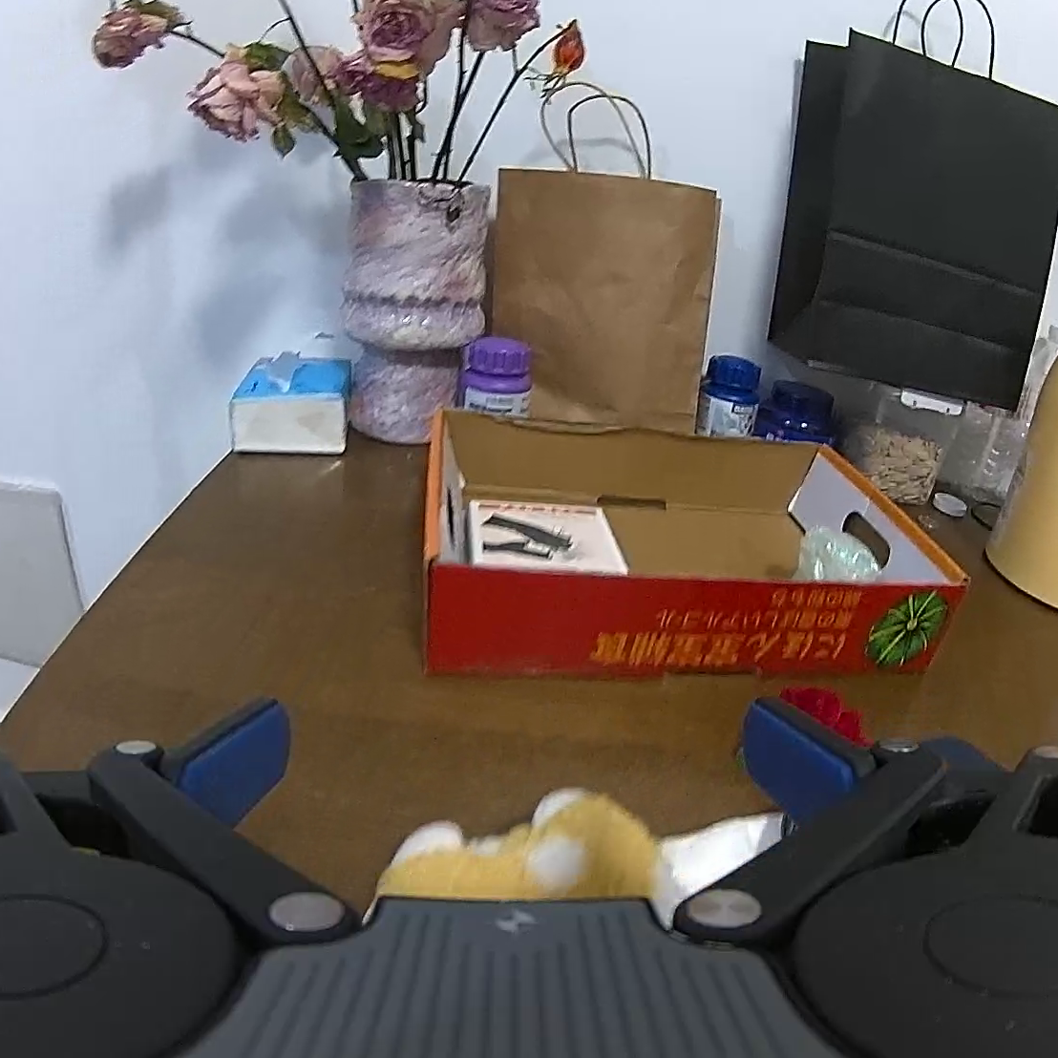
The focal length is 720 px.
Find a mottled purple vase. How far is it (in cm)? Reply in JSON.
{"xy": [413, 289], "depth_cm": 57.4}
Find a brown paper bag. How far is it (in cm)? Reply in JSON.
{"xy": [604, 264], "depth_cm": 61.2}
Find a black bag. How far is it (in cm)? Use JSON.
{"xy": [928, 173], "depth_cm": 51.7}
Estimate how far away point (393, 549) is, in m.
0.486
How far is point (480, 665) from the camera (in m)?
0.373
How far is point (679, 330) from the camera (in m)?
0.636
